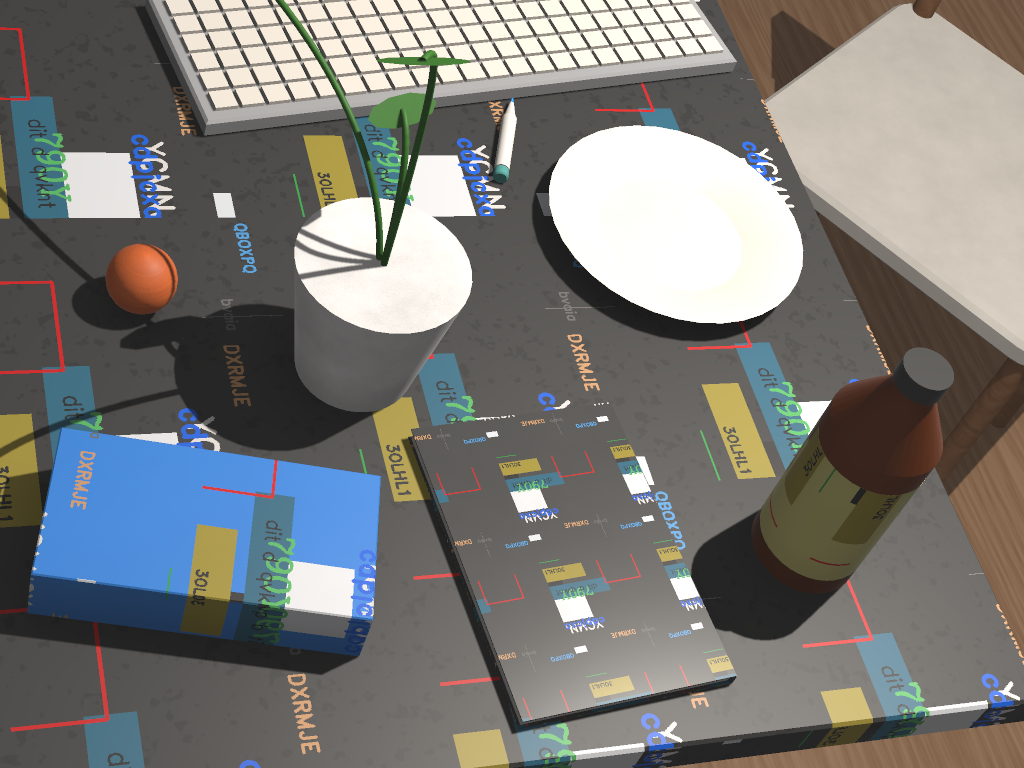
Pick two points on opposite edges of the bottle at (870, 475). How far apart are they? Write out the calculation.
True size ≈ 6.7 cm
Edges: (811, 431), (906, 502)
Size in pixels = √((906 − 811)² + (502 − 431)²) = 119 px
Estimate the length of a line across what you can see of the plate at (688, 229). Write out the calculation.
True size ≈ 18.6 cm
Edges: (554, 171), (798, 277)
Size in pixels = √((798 − 554)² + (277 − 171)²) = 266 px
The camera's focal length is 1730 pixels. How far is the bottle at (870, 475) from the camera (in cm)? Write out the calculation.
Distance from the camera = focal length × true size ÷ size in pixels = 1730 × 6.7 ÷ 119 = 97.4 cm
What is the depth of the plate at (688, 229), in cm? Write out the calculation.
Distance from the camera = focal length × true size ÷ size in pixels = 1730 × 18.6 ÷ 266 = 121.0 cm
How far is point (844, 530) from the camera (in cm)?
101.1
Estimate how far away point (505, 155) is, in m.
1.219
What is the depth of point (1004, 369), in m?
1.878
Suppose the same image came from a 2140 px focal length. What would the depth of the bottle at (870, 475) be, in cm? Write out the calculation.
Distance from the camera = focal length × true size ÷ size in pixels = 2140 × 6.7 ÷ 119 = 120.5 cm
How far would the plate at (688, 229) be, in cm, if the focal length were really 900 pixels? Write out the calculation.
Distance from the camera = focal length × true size ÷ size in pixels = 900 × 18.6 ÷ 266 = 62.9 cm
